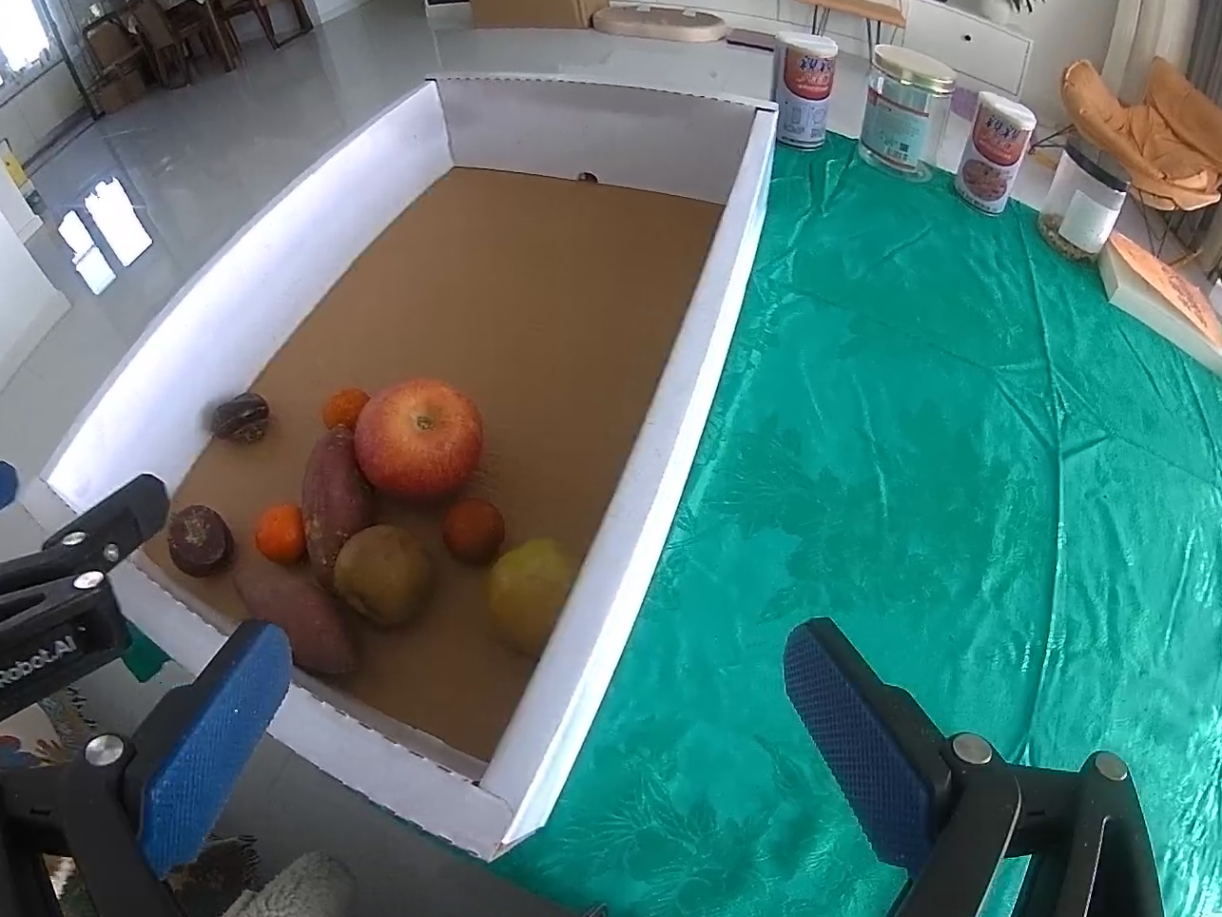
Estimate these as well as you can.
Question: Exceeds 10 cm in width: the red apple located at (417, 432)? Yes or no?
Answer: No.

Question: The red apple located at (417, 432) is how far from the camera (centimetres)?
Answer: Around 27.7 cm.

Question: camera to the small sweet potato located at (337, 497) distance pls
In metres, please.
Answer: Around 0.286 m.

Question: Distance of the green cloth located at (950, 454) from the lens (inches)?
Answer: Around 11.6 in.

